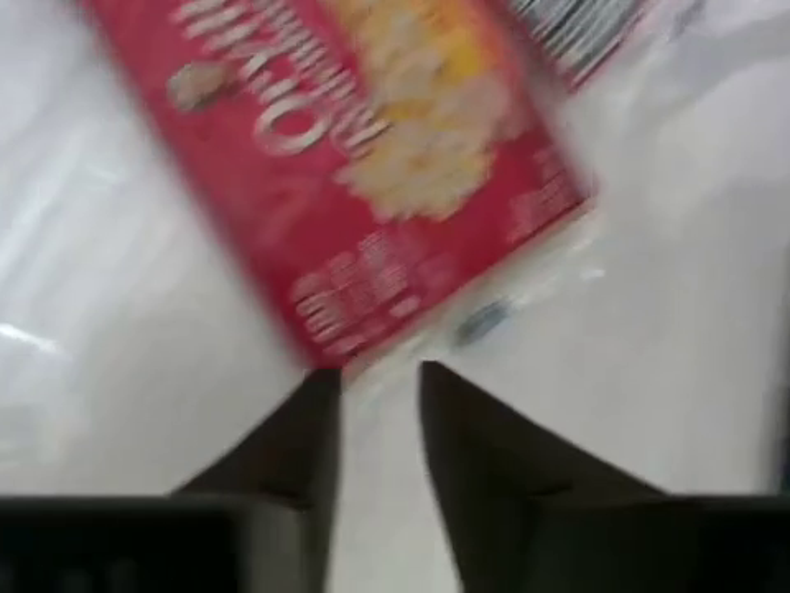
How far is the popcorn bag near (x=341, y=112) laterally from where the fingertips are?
Left: 0.008 m.
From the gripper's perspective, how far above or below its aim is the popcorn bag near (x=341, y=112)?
Up: 0.054 m.
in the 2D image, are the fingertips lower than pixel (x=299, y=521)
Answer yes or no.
No.
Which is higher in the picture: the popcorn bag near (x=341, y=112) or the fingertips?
The popcorn bag near (x=341, y=112).
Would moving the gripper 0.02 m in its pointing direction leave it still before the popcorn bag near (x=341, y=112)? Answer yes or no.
Yes.
